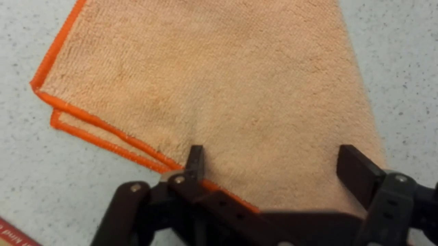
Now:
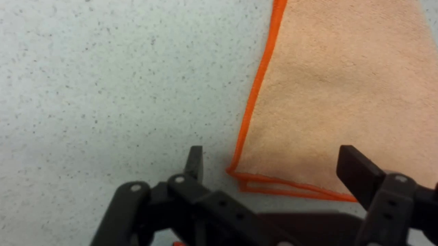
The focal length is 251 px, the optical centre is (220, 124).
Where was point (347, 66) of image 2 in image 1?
out of view
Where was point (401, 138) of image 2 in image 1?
[280, 108]
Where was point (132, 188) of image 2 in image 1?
on the gripper
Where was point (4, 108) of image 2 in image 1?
out of view
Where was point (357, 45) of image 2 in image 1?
out of view
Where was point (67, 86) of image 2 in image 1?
out of view
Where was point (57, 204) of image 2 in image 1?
out of view
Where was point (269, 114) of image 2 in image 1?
[103, 26]
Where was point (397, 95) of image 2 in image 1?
[279, 46]
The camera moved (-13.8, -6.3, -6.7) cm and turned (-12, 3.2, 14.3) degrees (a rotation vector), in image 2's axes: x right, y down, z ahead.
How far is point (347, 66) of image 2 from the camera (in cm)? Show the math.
Match in image 1: out of view, so can't triangulate
Estimated depth ≈ 20.1 cm
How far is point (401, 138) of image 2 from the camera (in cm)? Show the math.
Match in image 1: (280, 108)
Lens distortion: small
Corrected for the turn = (280, 108) rotated by (12, -3.2, -14.3) degrees = (255, 41)
Parallax in x = 255 - 401 = -146 px
Pixels from centre = 255 - 220 = 35 px
Depth = (focal length × move right - pixels from centre × move ahead) / parallax = (251 × (-13.8) - 35 × (-6.7)) / (-146) = (-3463.8 - (-234.5)) / (-146) = -3229.3 / (-146) = 22.1 cm
